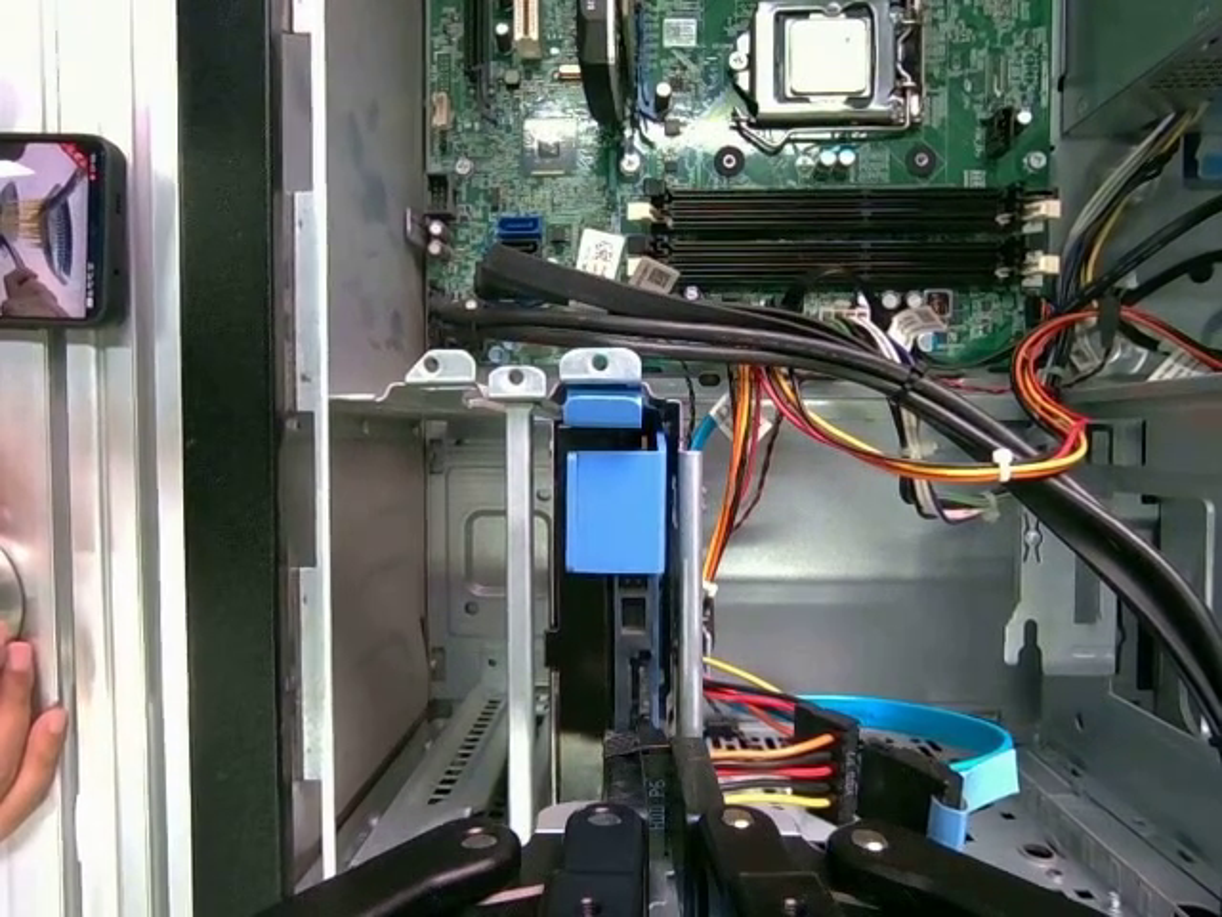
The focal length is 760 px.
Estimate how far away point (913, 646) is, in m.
0.32
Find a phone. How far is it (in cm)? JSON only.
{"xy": [62, 180], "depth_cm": 31.2}
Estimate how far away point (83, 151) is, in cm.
31.1
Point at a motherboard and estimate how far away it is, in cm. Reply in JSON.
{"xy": [749, 144], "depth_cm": 29.7}
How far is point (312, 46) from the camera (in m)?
0.15
